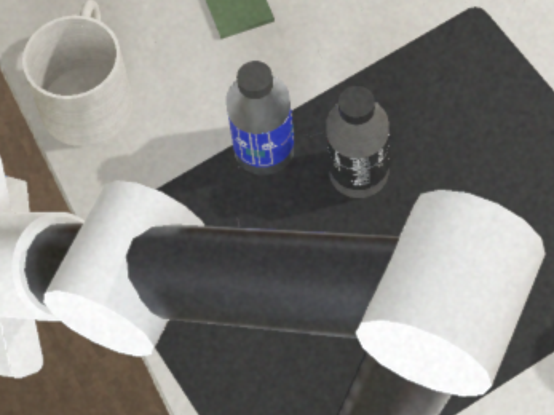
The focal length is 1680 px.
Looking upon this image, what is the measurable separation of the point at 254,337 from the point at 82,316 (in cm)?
48.4

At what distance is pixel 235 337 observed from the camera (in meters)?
1.429

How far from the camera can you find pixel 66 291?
36.66 inches

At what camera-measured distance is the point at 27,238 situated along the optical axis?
1008 millimetres

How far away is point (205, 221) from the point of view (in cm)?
148.1

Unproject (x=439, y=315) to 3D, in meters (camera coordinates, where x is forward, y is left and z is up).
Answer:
(0.785, -0.076, -0.050)

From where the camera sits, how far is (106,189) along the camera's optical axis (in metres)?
0.971

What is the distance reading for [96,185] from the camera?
4.934 ft

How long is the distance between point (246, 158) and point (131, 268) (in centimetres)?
55.7

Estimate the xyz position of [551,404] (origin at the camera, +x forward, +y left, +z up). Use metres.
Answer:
(1.386, -0.225, -0.162)

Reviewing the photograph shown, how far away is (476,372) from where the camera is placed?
2.617 feet

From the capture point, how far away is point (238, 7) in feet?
5.164
